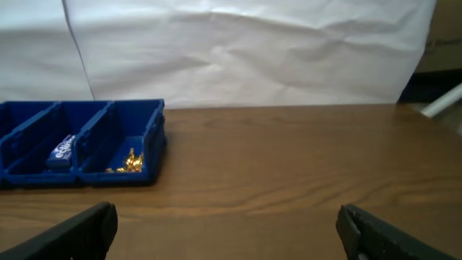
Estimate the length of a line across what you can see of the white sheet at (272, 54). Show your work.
Actual span ≈ 81.6 cm
Opposite edges: (81, 54), (422, 54)
Span in pixels = 422 - 81 = 341 px
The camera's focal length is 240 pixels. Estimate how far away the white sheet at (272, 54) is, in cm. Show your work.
Distance = focal length × actual span / span in pixels = 240 × 81.6 / 341 = 57.4 cm
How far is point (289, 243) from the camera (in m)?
0.280
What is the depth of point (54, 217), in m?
0.310
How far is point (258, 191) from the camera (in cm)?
35.4
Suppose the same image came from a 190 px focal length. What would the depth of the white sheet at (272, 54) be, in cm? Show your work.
Distance = focal length × actual span / span in pixels = 190 × 81.6 / 341 = 45.5 cm
